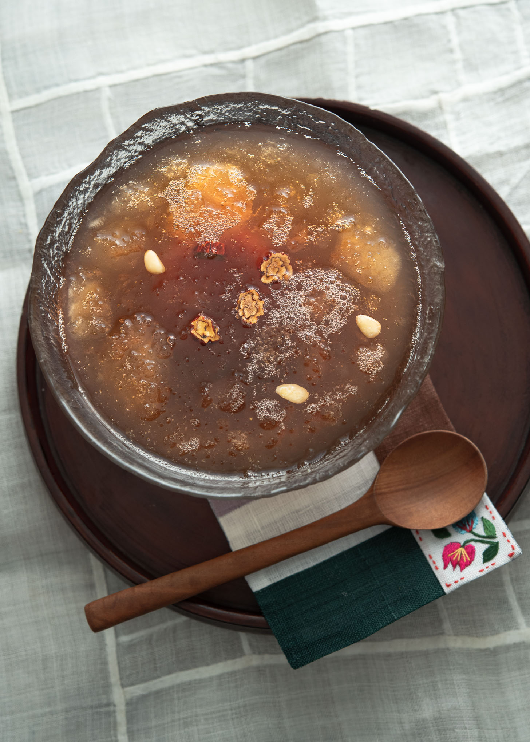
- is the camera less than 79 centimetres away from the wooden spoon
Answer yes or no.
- yes
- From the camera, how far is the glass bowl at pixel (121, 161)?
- 34.1 centimetres
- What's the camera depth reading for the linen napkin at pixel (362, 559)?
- 35.7 centimetres
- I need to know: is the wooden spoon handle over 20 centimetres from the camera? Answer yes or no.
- yes
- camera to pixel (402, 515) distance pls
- 34.7 centimetres
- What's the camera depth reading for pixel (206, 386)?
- 32.5 centimetres
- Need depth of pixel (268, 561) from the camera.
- 34.5 centimetres
